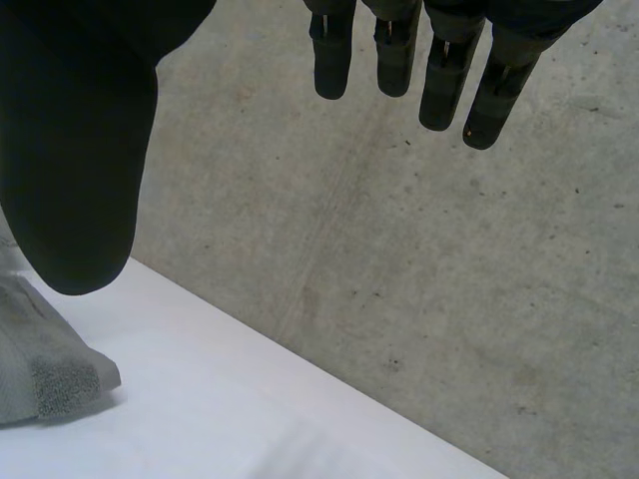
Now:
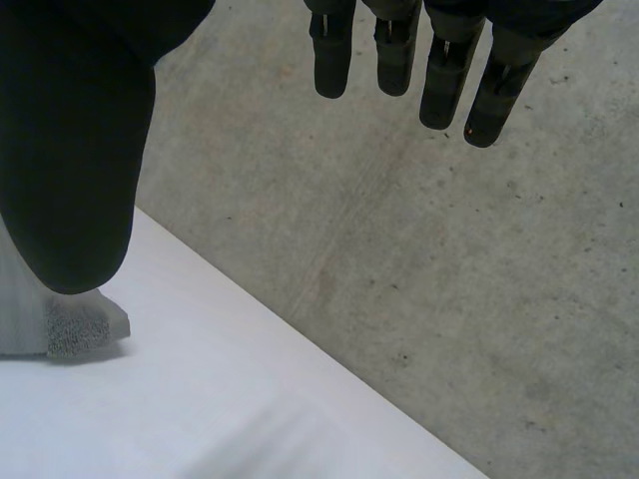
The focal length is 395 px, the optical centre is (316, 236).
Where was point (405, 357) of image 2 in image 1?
[396, 362]
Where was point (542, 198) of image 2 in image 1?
[505, 192]
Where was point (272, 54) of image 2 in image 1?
[229, 80]
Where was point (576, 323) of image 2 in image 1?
[551, 308]
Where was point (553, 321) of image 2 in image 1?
[530, 309]
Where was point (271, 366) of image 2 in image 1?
[266, 391]
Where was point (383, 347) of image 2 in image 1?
[374, 355]
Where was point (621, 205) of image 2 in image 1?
[577, 191]
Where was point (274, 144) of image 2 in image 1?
[242, 168]
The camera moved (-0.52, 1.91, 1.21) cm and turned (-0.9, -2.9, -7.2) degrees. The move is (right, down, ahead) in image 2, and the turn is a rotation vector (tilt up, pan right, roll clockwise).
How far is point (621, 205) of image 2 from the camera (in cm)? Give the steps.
In image 1: (577, 191)
Lens distortion: small
Corrected for the turn = (577, 191) rotated by (0.9, 2.9, 7.2) degrees = (611, 219)
Disparity in y = 219 - 205 = 14 px
Pixels from centre = 219 - 236 = -17 px
Depth = (focal length * move down - pixels from centre * move ahead) / disparity = (395 * 1.91 - (-17) * 1.21) / 14 = (754.45 - (-20.57)) / 14 = 775.02 / 14 = 55.4 cm
